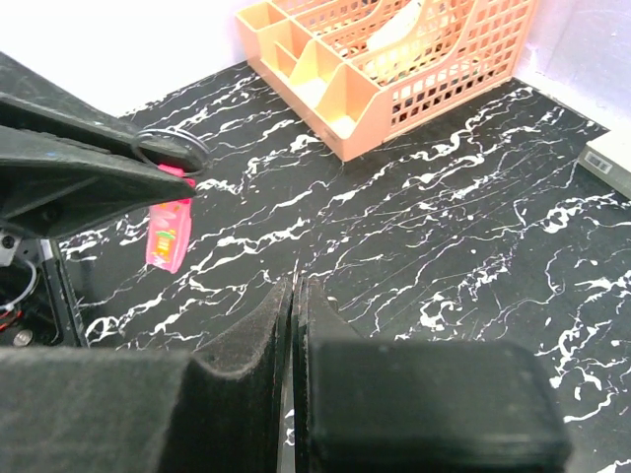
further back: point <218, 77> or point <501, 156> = point <218, 77>
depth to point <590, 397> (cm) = 34.1
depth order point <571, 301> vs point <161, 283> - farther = point <161, 283>
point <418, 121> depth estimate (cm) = 56.1
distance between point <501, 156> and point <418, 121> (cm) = 12.4
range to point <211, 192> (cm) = 52.9
